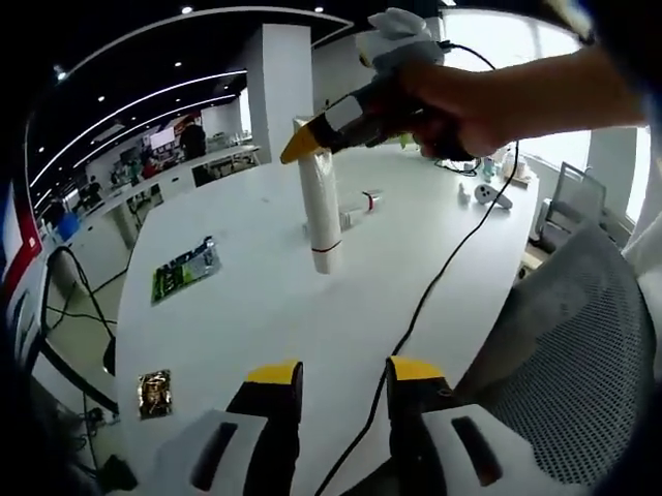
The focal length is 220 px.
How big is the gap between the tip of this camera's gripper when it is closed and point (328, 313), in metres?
0.142

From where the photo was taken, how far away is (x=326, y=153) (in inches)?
8.70

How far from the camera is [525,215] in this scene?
0.499m

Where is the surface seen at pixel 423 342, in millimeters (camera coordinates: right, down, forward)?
(92, 91, 222)

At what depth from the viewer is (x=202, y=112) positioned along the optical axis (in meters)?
3.877

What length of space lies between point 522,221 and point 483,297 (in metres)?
0.407

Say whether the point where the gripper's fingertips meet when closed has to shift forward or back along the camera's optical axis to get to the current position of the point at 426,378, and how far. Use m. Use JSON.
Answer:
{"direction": "back", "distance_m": 0.042}

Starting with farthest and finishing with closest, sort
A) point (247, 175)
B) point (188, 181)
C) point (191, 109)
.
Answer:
1. point (191, 109)
2. point (188, 181)
3. point (247, 175)

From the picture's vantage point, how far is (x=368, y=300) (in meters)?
0.280

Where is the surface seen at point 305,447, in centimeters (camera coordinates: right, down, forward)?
(-3.1, 16.3, 13.8)

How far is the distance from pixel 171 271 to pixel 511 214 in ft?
2.871

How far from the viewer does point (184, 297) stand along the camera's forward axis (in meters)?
0.288

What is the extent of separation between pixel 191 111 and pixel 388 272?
6.613m

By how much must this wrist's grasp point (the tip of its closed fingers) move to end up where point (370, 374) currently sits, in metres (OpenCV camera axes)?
(0.032, 0.063, 0.074)

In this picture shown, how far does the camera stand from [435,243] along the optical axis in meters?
0.380

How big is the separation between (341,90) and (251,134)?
1.509m

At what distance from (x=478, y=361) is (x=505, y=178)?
3.618 feet

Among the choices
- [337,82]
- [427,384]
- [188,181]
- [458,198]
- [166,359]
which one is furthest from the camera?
[337,82]

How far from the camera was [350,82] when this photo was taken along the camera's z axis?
7.885ft

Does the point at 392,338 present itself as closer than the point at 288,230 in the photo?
Yes

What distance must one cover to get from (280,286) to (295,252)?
0.273 feet

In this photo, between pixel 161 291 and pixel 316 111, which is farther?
pixel 316 111

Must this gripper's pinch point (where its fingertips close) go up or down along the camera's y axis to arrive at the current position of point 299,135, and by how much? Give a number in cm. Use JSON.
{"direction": "up", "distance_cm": 16.4}

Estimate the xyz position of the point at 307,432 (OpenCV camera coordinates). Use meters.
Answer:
(-0.030, 0.153, 0.150)

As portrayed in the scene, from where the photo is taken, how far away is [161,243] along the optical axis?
0.439 meters

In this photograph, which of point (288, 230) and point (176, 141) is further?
point (176, 141)

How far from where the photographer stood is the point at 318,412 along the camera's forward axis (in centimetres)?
16.7
